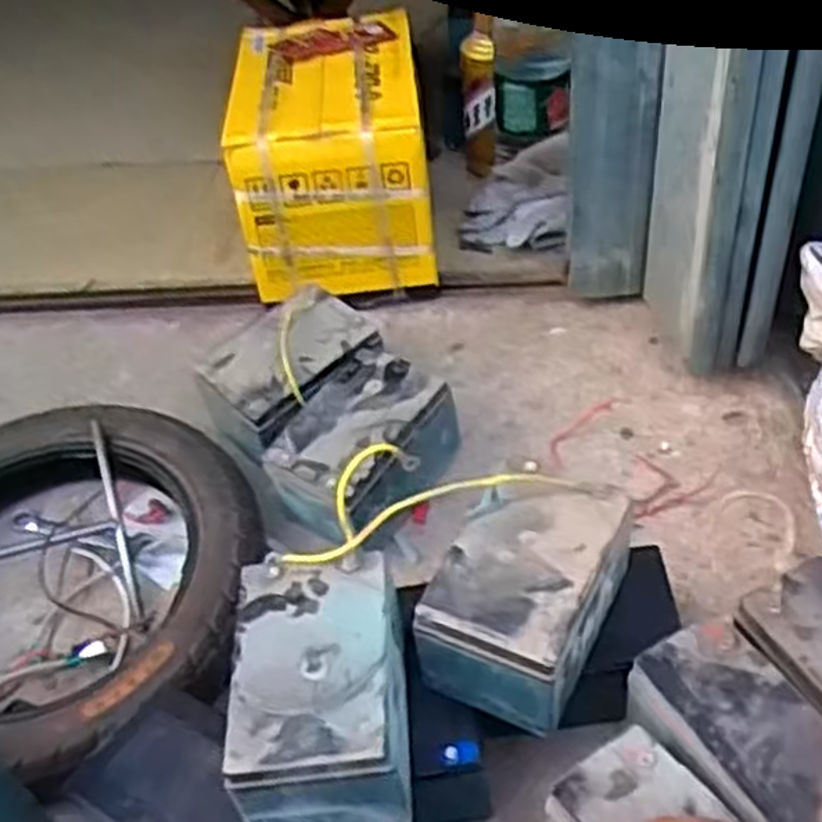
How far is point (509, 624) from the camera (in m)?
0.634
